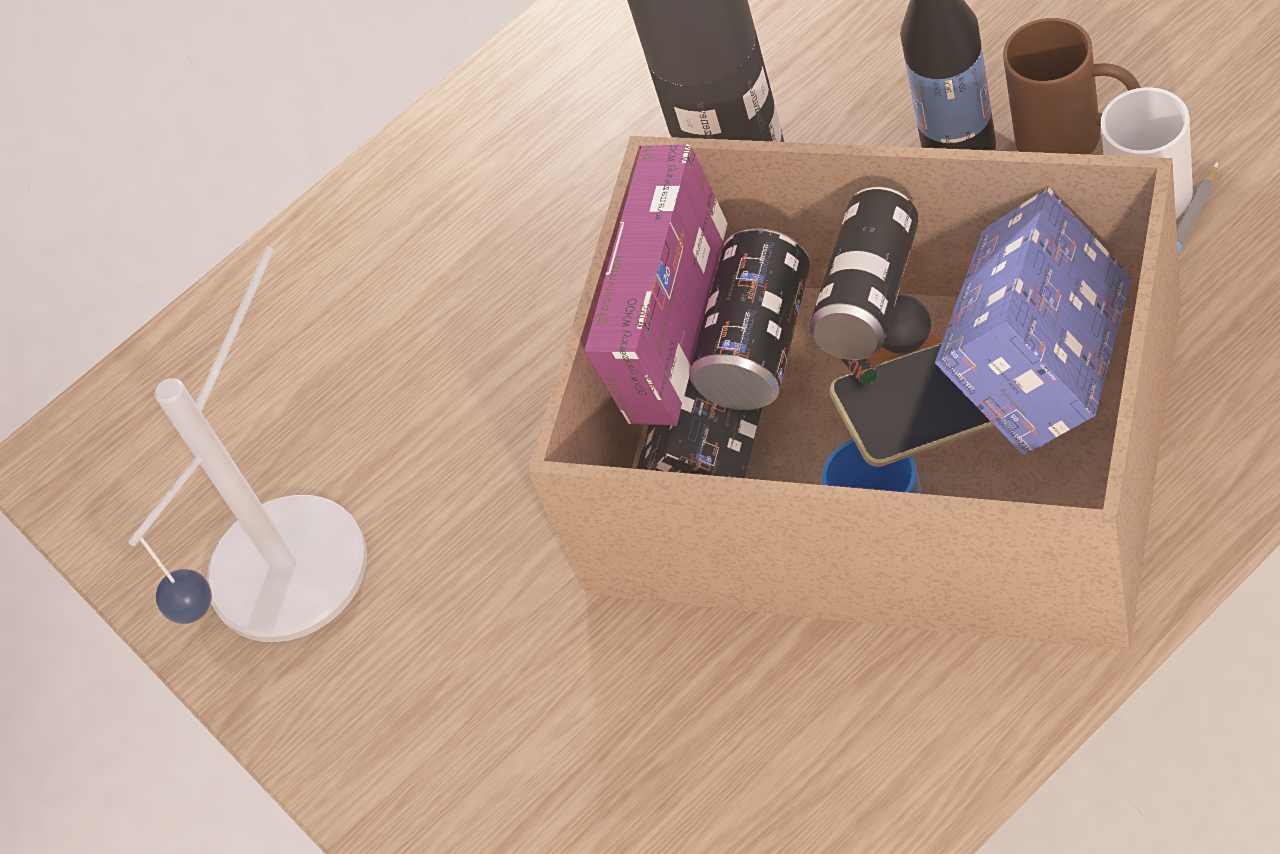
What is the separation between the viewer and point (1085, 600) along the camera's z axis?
1600 mm

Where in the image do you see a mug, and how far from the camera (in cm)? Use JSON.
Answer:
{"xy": [1059, 101], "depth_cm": 183.1}

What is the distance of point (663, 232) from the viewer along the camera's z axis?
5.467ft

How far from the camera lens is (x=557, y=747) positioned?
1.701 meters

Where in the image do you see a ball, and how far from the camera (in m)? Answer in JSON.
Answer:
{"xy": [184, 596], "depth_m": 1.694}

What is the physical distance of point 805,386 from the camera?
182.6 centimetres

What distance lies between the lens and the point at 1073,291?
1656mm

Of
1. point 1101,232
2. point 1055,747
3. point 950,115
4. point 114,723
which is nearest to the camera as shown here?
point 1055,747

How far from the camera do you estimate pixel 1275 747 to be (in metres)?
2.447

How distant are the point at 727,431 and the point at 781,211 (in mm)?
190

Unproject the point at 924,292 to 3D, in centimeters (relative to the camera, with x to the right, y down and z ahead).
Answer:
(22.1, -10.5, 184.7)

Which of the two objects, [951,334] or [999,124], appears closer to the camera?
[951,334]

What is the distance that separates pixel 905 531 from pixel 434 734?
0.391m

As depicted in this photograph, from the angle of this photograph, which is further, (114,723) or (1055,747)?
(114,723)

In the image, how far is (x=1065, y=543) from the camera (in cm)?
154.4

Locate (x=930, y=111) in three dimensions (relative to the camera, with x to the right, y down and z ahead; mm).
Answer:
(227, -247, 1858)

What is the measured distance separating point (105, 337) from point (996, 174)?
171.1 cm

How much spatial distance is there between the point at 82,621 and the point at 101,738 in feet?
0.555

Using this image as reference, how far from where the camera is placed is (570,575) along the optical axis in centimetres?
178.1
